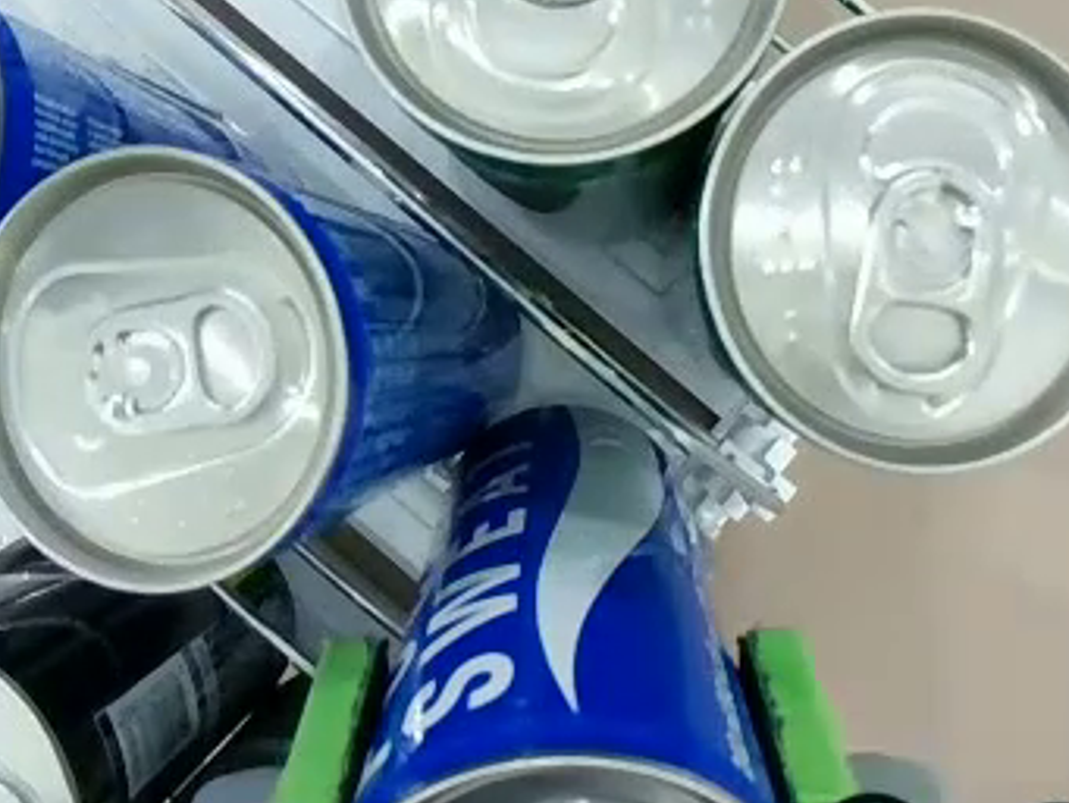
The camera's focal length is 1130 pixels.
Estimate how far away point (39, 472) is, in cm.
12.8
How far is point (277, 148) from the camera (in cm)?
26.1
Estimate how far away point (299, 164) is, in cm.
26.1
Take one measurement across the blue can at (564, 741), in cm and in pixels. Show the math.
True size ≈ 4.1 cm
Opposite edges: (374, 741), (757, 741)
Apparent size = 757 - 374 = 383 px
